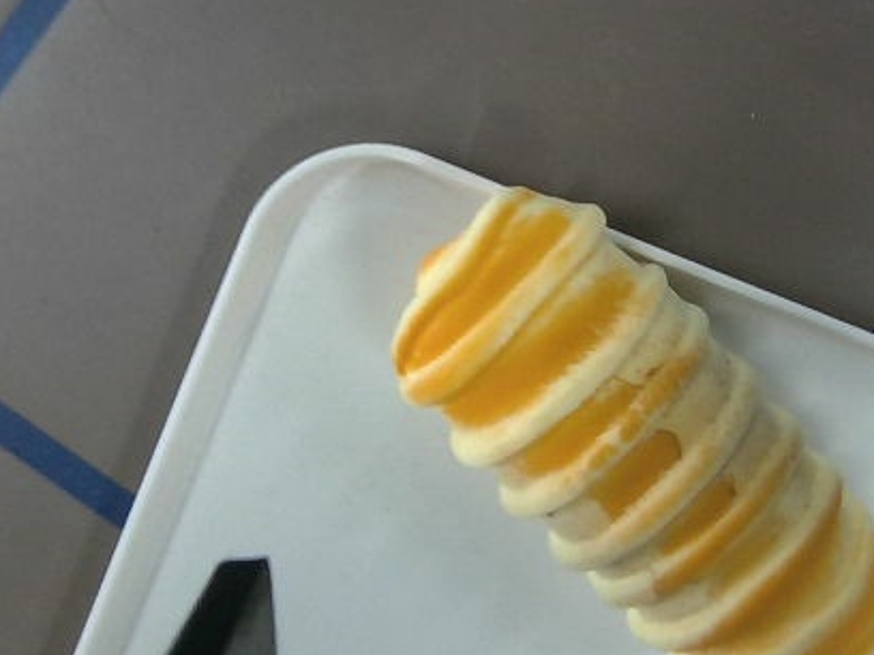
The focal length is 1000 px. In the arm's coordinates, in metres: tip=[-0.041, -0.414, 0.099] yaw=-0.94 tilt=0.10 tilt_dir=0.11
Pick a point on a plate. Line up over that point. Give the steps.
Plate: at (429, 606)
Going straight down, the gripper lands at: (536, 465)
Gap right in the image ~ -0.027 m
Gap up in the image ~ -0.049 m
Image right, in the arm's axes = (cos(yaw), sin(yaw)) = (cos(-0.94), sin(-0.94)) = (0.590, -0.808)
Image up, in the arm's axes = (-sin(yaw), cos(yaw)) = (0.808, 0.590)
Move = gap right * image right + gap up * image up = -0.027 * (0.590, -0.808) + (-0.049) * (0.808, 0.590) = (-0.056, -0.007) m
New position = tip + move = (-0.041, -0.414) + (-0.056, -0.007) = (-0.097, -0.421) m
Length of the move = sqrt((-0.056)**2 + (-0.007)**2) = 0.056 m
Already lined up (within 0.02 m)? 0.056 >= 0.02, so no
